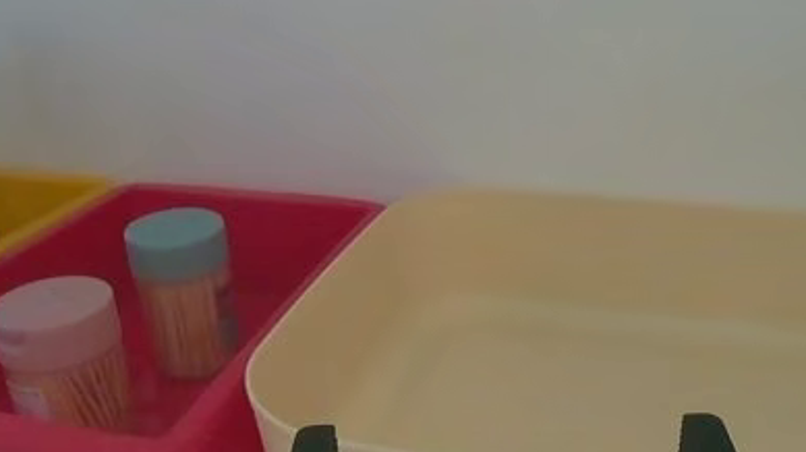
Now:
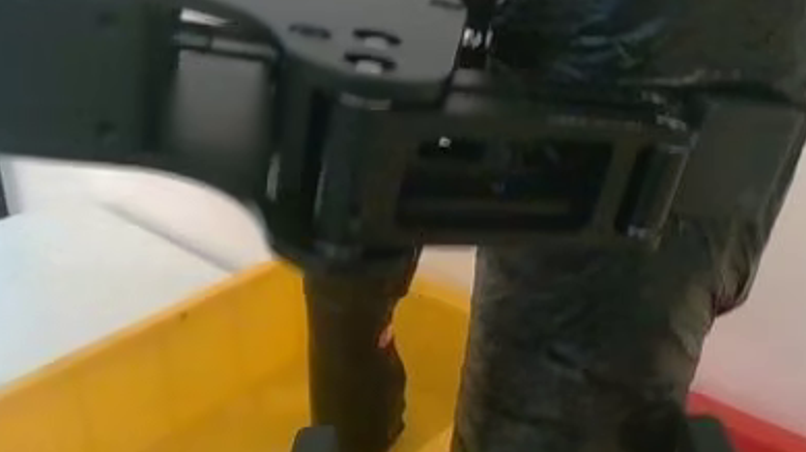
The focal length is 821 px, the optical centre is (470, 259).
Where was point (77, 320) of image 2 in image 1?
out of view
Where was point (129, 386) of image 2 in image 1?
out of view
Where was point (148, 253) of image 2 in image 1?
out of view
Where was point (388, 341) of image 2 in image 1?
out of view
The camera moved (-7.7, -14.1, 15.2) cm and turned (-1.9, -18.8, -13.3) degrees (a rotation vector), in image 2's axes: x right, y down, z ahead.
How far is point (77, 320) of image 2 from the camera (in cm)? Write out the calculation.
Match in image 1: out of view, so can't triangulate
Estimated depth ~ 53.0 cm
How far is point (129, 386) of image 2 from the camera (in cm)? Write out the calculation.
Match in image 1: out of view, so can't triangulate
Estimated depth ~ 40.5 cm
